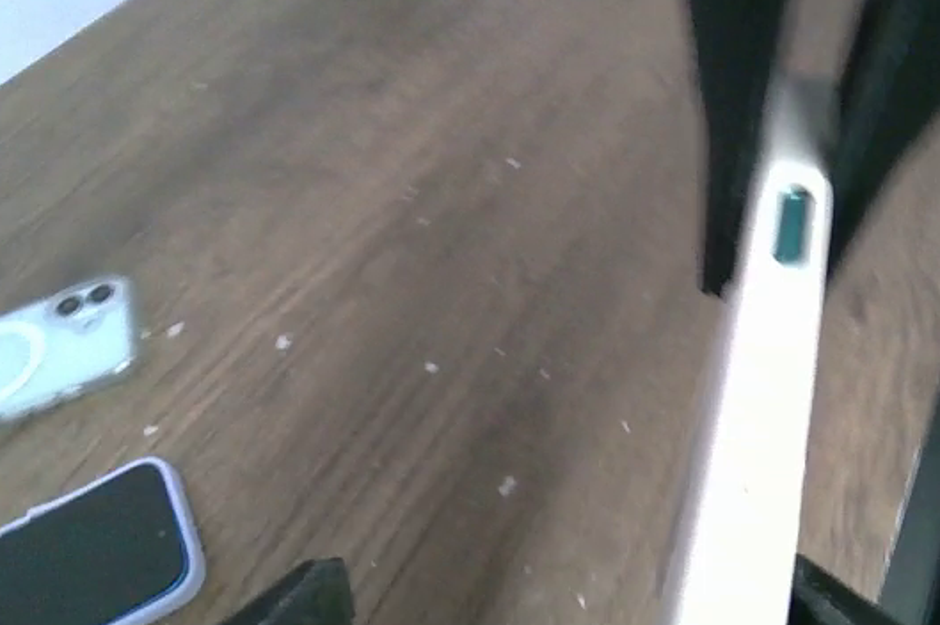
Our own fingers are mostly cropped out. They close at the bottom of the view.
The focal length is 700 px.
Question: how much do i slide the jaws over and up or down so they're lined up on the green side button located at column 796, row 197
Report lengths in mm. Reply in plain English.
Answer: The planar move that aligns the end effector with the green side button located at column 796, row 197 is 40 millimetres to the right and 45 millimetres up.

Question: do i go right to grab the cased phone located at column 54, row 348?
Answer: no

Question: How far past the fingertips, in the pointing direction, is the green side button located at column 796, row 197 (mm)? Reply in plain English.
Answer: Along the tool axis, the green side button located at column 796, row 197 sits beyond the tool tip by 43 millimetres.

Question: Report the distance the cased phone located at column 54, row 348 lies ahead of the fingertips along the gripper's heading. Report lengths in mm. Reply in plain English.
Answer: Looking down the gripper's axis, the fingertips are behind the cased phone located at column 54, row 348 by 265 millimetres.

